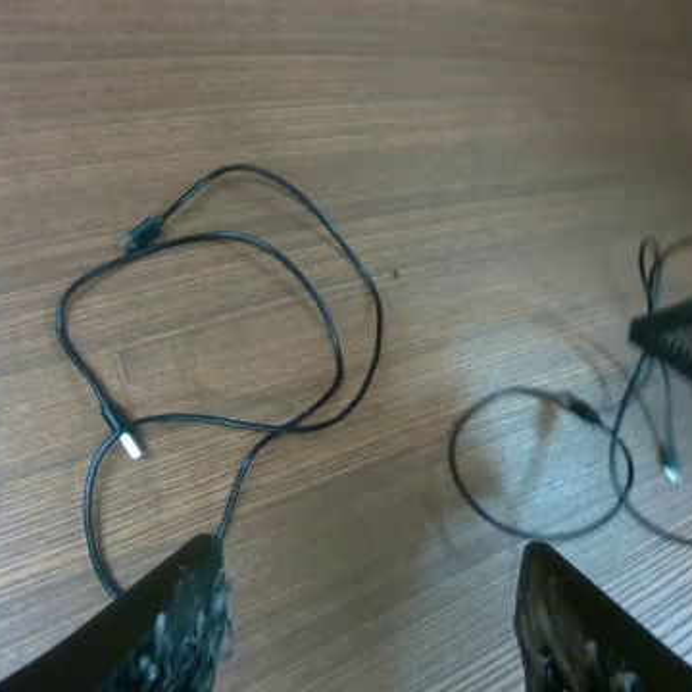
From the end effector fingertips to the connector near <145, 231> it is 303 millimetres.
